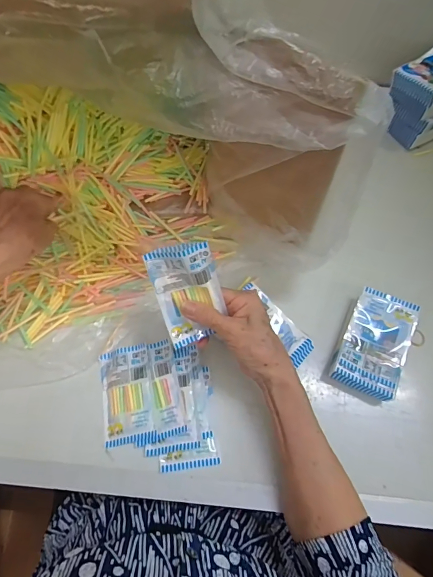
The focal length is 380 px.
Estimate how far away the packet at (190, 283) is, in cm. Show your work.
Opposite edges: (163, 247), (196, 342)
Physical span ≈ 10.0 cm
Span in pixels = √((196 − 163)² + (342 − 247)²) = 101 px
Depth = focal length × physical span ÷ span in pixels = 380 × 10.0 ÷ 101 = 37.6 cm
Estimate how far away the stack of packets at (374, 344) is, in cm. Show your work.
Opposite edges: (395, 297), (359, 392)
Physical span ≈ 11.9 cm
Span in pixels = √((395 − 359)² + (392 − 297)²) = 102 px
Depth = focal length × physical span ÷ span in pixels = 380 × 11.9 ÷ 102 = 44.3 cm
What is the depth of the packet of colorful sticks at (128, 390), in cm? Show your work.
Opposite edges: (123, 347), (132, 444)
Physical span ≈ 11.1 cm
Span in pixels = √((132 − 123)² + (444 − 347)²) = 97 px
Depth = focal length × physical span ÷ span in pixels = 380 × 11.1 ÷ 97 = 43.5 cm
